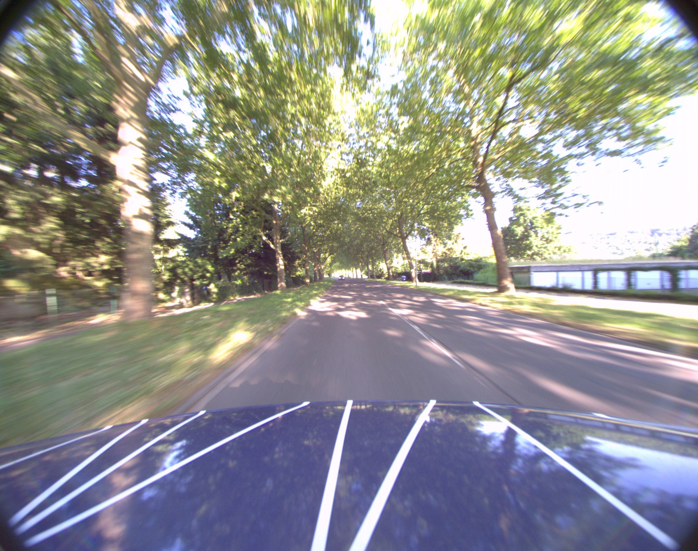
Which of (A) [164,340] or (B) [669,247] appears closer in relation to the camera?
(A) [164,340]

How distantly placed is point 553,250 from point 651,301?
4094 cm

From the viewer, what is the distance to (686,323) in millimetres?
6194

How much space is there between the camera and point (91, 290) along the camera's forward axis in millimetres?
13181

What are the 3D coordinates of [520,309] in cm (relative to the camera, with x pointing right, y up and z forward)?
(627, -115, 903)

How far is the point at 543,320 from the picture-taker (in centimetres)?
721

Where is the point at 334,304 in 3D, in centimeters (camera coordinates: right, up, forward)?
(-86, -146, 1339)

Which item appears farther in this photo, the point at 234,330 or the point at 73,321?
the point at 73,321

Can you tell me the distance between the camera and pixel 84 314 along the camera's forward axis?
40.1 feet

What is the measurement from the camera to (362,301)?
46.2 feet

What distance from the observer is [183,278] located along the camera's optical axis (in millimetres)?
17304

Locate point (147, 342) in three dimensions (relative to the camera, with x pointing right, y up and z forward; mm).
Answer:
(-4607, -1446, 5565)

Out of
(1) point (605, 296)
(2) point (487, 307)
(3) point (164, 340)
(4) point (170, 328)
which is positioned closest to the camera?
(3) point (164, 340)

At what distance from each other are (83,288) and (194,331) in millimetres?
13010

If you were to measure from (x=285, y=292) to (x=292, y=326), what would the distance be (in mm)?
13034

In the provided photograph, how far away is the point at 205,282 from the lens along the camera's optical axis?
18.0 m

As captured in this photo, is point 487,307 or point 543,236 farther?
point 543,236

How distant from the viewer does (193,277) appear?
55.8 ft

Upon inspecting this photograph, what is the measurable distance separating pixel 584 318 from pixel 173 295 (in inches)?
871

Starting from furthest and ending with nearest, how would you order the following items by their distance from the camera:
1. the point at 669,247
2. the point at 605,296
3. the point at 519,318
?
the point at 669,247, the point at 605,296, the point at 519,318

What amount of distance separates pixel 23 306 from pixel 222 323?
26.5ft

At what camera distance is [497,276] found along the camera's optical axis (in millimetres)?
13139

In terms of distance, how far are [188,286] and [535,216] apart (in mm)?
54682
